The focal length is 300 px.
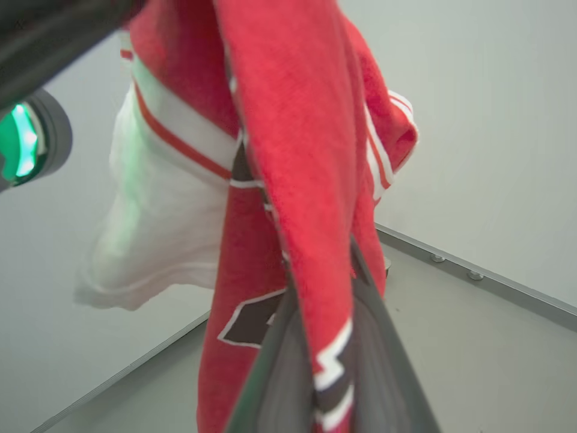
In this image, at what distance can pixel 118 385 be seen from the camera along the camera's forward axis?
2.020 feet

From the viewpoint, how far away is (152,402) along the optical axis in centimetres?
58.4

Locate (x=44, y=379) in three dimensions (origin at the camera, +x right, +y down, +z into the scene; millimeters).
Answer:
(-386, 259, 492)

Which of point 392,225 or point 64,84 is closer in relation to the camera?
point 64,84

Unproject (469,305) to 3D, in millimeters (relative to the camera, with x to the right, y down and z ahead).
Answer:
(410, 202, 624)

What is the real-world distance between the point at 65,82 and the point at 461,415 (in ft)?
2.489

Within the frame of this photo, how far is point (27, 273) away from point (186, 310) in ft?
0.853

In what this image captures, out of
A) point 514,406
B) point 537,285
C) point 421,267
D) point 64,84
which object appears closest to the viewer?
point 64,84

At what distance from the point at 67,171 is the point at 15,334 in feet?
0.829

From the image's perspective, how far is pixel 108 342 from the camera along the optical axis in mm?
532

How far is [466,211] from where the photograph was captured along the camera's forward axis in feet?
1.887

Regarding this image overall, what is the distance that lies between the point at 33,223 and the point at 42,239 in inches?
0.96

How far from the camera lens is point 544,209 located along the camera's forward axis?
461 millimetres

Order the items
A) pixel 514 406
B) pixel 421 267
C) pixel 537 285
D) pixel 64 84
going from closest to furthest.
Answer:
pixel 64 84 → pixel 514 406 → pixel 537 285 → pixel 421 267

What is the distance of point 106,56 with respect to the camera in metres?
0.393

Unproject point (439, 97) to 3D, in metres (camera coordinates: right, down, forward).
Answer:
(0.281, -0.224, 0.520)

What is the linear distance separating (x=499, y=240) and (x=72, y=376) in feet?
2.671

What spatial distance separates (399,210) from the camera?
706 mm

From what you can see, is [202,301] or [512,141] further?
[202,301]

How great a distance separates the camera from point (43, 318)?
462 mm

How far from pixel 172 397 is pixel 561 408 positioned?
69.9cm

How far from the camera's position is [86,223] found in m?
0.447

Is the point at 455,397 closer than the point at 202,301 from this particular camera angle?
Yes
